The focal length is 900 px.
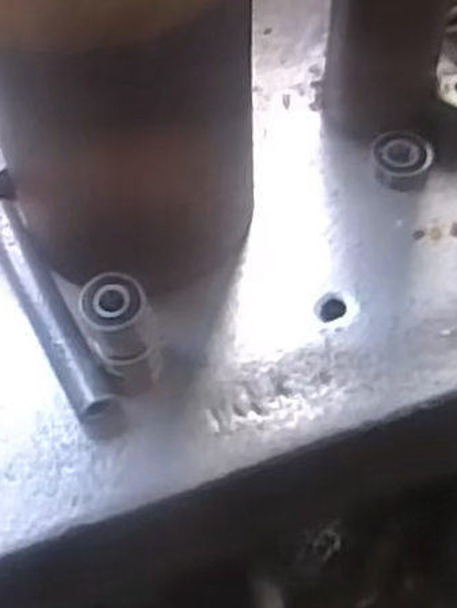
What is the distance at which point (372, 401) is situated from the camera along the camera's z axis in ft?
1.475

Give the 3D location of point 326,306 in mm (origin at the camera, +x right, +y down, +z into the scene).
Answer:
(50, 1, 478)

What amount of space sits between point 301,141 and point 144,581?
1.389 ft

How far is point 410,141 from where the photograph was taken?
20.32 inches

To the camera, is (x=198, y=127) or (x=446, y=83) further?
(x=446, y=83)

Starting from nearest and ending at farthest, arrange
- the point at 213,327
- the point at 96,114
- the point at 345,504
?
the point at 96,114 < the point at 213,327 < the point at 345,504

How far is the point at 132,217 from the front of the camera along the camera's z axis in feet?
1.378

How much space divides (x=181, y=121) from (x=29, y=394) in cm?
15.9

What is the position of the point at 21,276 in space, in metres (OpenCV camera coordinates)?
(-0.109, -0.014, 0.465)

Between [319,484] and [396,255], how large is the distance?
0.341m

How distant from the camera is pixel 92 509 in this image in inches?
16.69

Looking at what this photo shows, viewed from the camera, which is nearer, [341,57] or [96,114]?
[96,114]

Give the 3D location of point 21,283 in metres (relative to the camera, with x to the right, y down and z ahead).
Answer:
(-0.109, -0.011, 0.467)

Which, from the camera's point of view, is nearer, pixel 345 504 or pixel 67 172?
pixel 67 172

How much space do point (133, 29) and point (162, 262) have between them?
0.139 meters

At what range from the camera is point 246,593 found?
77.7 centimetres

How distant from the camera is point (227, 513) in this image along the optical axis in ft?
2.591

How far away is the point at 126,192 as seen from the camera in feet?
1.352

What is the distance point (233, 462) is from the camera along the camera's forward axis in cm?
43.4

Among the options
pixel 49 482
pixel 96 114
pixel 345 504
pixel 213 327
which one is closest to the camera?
pixel 96 114

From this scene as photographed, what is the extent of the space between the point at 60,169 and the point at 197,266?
8.8cm

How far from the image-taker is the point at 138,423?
44.5cm

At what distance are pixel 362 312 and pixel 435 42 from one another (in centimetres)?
15.6
